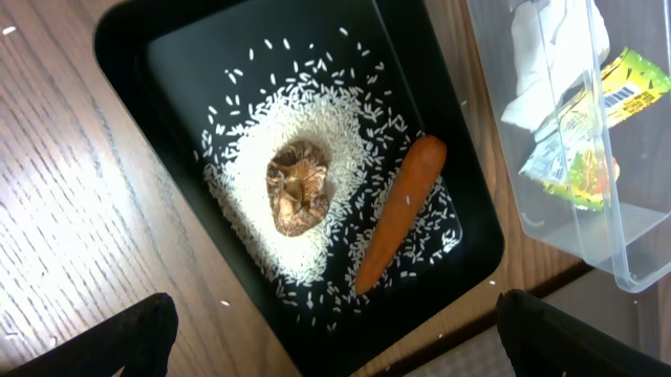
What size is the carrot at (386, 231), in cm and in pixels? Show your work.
Physical size ~ 13.4 cm
Edges: (355, 291), (436, 138)
Size in the image = sqrt((436 - 355)**2 + (291 - 138)**2) = 173 px
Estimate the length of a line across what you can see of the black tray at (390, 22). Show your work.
Physical size ~ 19.6 cm
Edges: (196, 213), (440, 55)
Size in the image = sqrt((440 - 196)**2 + (213 - 55)**2) = 291 px
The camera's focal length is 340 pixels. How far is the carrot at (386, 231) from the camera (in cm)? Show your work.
Depth = focal length * physical size / size in the image = 340 * 13.4 / 173 = 26.3 cm
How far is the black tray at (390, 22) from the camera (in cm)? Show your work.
Depth = focal length * physical size / size in the image = 340 * 19.6 / 291 = 22.9 cm
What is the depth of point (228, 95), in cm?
22.5
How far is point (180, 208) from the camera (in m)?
0.23
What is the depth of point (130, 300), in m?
0.23
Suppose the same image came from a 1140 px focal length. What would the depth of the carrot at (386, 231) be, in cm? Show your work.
Depth = focal length * physical size / size in the image = 1140 * 13.4 / 173 = 88.3 cm
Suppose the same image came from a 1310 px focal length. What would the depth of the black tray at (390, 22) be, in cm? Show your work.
Depth = focal length * physical size / size in the image = 1310 * 19.6 / 291 = 88.2 cm
